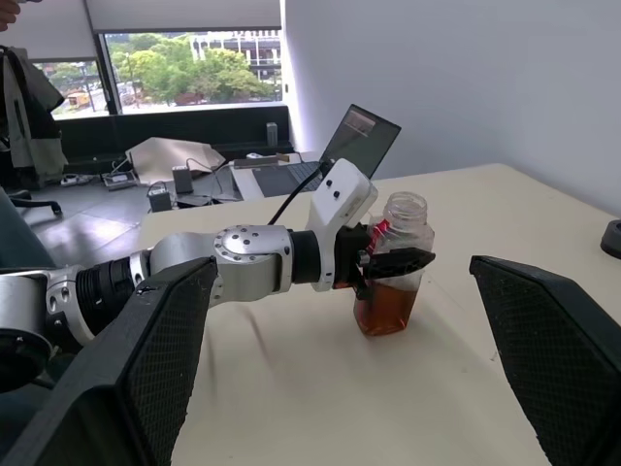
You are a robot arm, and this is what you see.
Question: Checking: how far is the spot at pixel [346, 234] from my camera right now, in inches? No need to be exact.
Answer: 13 in

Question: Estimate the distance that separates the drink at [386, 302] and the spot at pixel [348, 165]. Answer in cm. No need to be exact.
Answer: 15 cm

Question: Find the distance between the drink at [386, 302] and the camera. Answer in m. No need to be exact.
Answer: 0.37 m

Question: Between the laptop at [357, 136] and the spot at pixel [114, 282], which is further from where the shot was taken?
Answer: the laptop at [357, 136]

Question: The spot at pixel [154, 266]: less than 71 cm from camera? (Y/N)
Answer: Y

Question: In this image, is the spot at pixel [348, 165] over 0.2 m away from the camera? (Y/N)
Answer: Y

